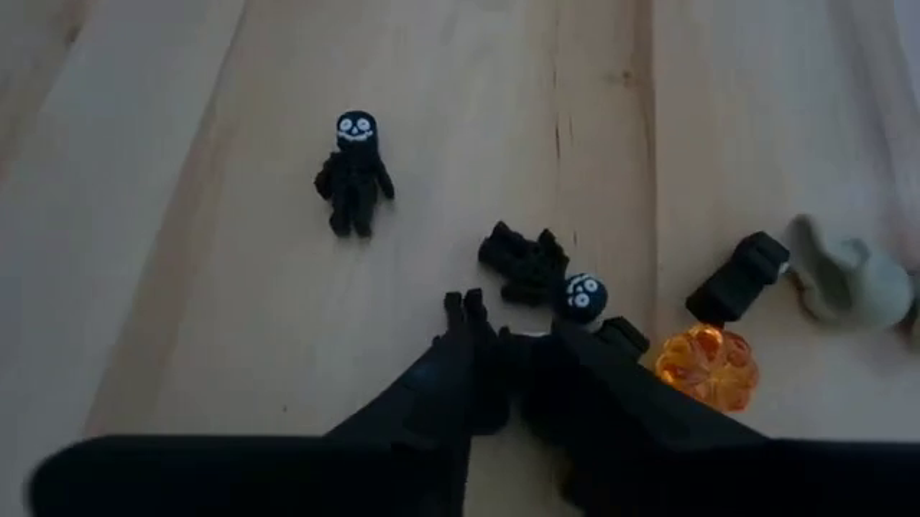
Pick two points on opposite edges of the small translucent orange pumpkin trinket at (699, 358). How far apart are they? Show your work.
True size ≈ 2.3 cm
Edges: (666, 343), (755, 385)
Size in pixels = √((755 − 666)² + (385 − 343)²) = 98 px
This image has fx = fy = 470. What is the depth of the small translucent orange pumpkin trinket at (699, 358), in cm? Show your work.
Distance = focal length × true size / size in pixels = 470 × 2.3 / 98 = 11.0 cm
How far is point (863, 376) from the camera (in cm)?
12.8
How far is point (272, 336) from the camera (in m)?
0.119
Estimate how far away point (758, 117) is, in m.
0.154
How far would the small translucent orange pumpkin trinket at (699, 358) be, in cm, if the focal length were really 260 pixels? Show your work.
Distance = focal length × true size / size in pixels = 260 × 2.3 / 98 = 6.1 cm
